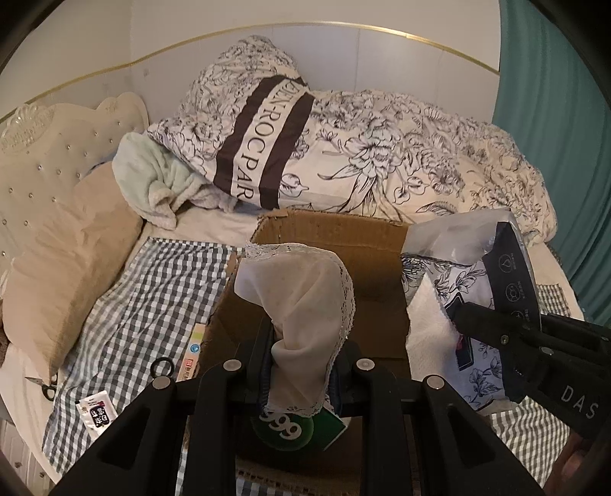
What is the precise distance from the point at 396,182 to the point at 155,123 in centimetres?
59.9

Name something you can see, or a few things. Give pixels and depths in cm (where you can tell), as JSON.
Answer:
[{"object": "sachet", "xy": [95, 411]}, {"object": "lace-edged cloth", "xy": [301, 305]}, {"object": "floral duvet", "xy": [401, 160], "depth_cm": 39.8}, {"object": "black ring", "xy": [162, 367]}, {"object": "checked cloth", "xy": [152, 298], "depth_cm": 35.2}]

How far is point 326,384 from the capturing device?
93 mm

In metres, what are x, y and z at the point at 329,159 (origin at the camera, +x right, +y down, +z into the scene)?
(0.058, -0.180, 0.385)

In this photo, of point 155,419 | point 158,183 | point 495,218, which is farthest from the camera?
point 158,183

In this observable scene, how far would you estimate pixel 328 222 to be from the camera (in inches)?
10.98

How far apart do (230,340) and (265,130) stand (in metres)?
0.355

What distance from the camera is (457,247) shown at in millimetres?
96

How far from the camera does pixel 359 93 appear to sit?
0.558m

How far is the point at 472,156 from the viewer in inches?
20.03

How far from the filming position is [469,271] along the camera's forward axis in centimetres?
10.2

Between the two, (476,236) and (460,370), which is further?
(460,370)

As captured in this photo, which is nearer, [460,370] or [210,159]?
[460,370]

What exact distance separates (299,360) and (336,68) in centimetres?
115.6

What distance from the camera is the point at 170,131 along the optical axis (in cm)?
41.3

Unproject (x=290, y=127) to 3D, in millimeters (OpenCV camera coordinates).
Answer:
(-11, -245, 378)

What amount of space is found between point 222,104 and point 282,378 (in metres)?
0.540

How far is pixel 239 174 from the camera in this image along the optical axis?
399mm
